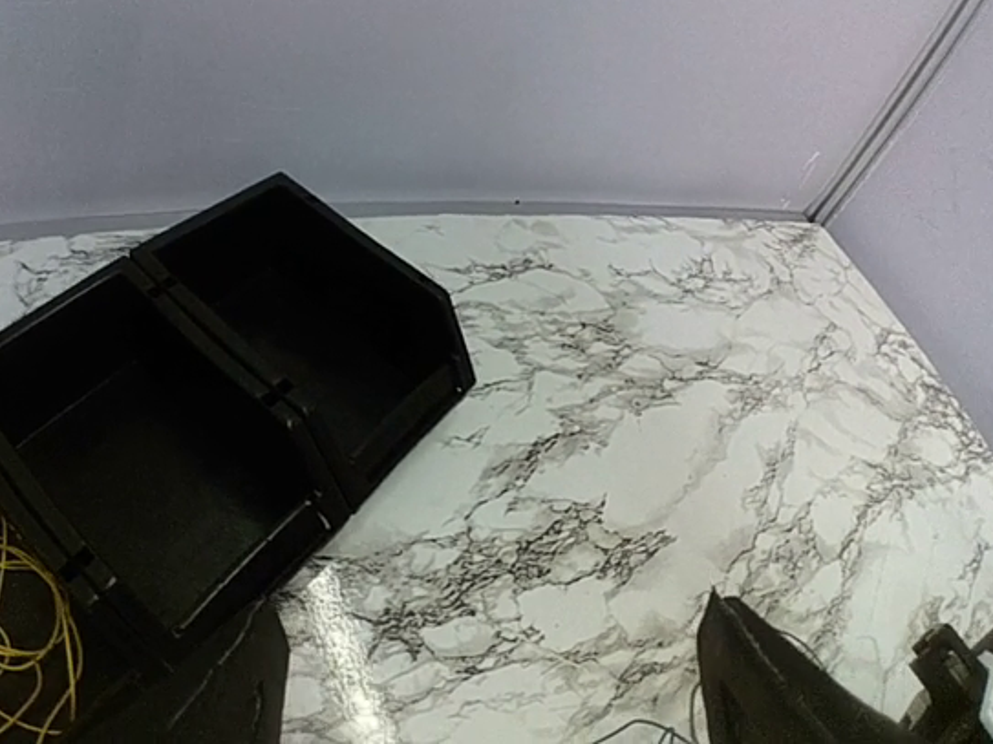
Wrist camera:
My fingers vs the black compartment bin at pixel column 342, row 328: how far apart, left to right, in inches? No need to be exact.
left 4

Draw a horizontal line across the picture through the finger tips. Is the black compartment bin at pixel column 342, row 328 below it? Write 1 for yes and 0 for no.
0

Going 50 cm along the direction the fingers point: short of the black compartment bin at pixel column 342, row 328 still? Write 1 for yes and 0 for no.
0

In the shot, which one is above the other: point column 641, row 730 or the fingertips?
the fingertips

